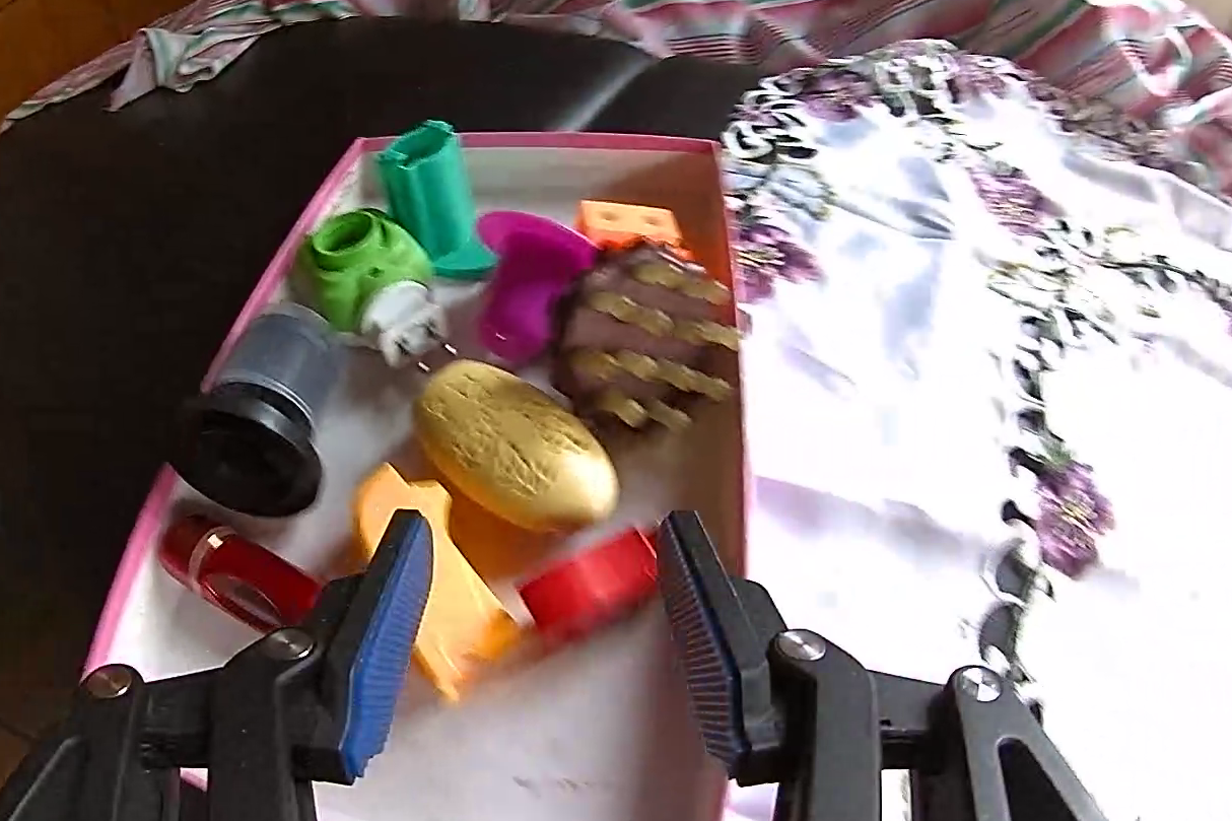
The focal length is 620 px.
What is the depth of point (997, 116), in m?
0.353
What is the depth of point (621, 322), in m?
0.188
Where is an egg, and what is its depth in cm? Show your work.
Location: (486, 426)
Edges: (424, 388), (607, 515)
Span in the image = sqrt((607 - 424)^2 + (515 - 388)^2) = 223 px
Physical span: about 7.4 cm
Distance = focal length * physical span / span in the image = 620 * 7.4 / 223 = 20.6 cm
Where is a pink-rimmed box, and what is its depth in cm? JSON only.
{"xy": [570, 774], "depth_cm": 14.7}
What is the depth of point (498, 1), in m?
0.633
